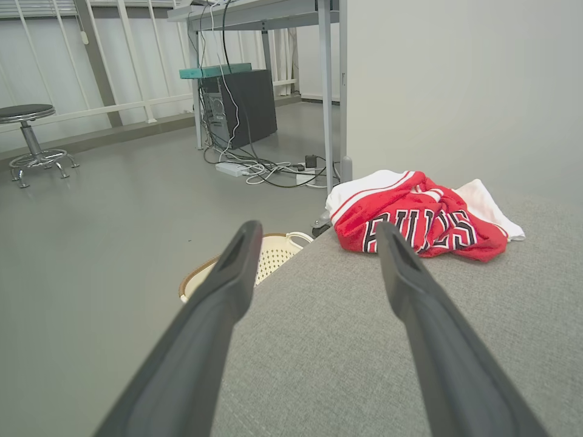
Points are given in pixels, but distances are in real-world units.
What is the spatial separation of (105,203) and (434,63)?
1.508 m

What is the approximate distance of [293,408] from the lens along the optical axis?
0.654ft

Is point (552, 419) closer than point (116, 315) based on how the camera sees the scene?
Yes

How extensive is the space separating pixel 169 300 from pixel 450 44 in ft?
3.215

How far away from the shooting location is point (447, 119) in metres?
0.709

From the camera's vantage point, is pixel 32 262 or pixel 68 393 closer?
pixel 68 393

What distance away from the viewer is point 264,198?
131.2 centimetres

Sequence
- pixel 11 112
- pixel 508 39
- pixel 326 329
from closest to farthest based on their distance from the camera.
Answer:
pixel 326 329 < pixel 508 39 < pixel 11 112

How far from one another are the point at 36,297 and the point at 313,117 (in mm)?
2133

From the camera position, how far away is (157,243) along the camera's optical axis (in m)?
1.130

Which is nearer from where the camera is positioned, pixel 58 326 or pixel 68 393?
pixel 68 393

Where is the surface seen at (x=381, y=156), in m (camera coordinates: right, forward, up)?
(0.280, 0.894, 0.191)

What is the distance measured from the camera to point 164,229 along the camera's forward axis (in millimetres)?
1208

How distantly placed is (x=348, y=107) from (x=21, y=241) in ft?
4.548

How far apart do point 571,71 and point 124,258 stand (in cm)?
132.5

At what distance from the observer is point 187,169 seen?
5.793ft

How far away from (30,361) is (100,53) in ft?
7.277

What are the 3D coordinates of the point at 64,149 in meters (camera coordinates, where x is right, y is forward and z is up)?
(-1.639, 2.288, 0.505)

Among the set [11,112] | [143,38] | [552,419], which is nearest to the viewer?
[552,419]

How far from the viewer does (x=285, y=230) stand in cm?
107.7

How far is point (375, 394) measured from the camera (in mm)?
203

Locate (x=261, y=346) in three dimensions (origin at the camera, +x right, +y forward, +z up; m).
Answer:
(-0.024, 0.246, -0.103)

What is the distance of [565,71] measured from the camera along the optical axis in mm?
507
